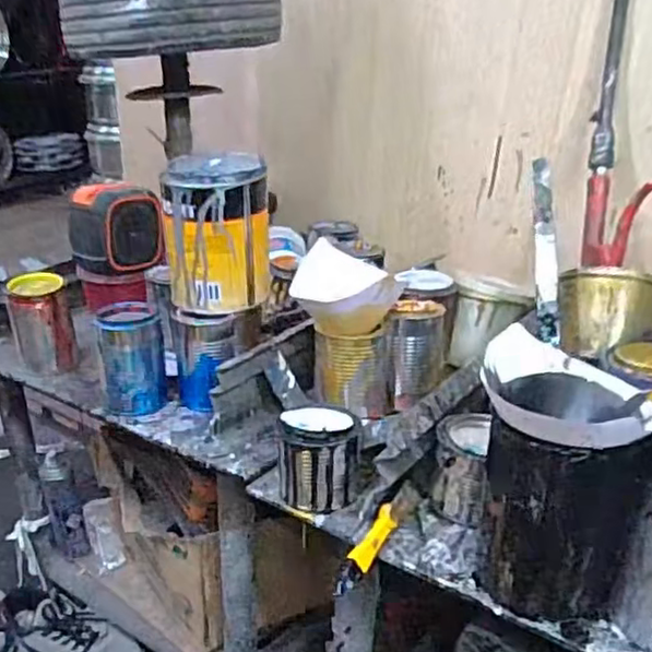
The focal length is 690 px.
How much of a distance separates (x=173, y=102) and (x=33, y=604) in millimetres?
755

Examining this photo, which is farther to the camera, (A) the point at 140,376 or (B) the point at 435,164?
(B) the point at 435,164

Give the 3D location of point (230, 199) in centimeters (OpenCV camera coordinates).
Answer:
(-9.2, -11.6, 67.5)

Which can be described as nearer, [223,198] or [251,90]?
[223,198]

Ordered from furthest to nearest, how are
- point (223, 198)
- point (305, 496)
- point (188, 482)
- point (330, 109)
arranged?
point (330, 109), point (188, 482), point (223, 198), point (305, 496)

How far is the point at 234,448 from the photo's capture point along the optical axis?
660 mm

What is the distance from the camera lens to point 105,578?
1.054 m

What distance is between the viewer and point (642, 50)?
2.740 ft

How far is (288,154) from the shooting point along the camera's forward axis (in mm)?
1111

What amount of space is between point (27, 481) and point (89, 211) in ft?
1.463

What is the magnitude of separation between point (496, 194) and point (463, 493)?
0.494 metres

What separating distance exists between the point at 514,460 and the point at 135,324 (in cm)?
41.0

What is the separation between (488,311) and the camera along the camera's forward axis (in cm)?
81.0

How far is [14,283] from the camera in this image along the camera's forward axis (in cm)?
78.9

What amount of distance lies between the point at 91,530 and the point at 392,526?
0.685 metres

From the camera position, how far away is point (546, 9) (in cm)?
88.3

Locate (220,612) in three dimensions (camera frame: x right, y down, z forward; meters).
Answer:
(-0.134, 0.365, 0.834)

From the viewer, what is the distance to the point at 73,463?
1063 millimetres

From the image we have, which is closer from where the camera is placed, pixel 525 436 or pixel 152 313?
pixel 525 436

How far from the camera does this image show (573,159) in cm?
89.8

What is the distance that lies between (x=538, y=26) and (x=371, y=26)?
0.703ft

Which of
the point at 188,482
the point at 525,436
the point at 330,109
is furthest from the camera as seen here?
the point at 330,109

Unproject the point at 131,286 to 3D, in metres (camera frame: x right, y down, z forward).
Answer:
(-0.253, -0.050, 0.897)
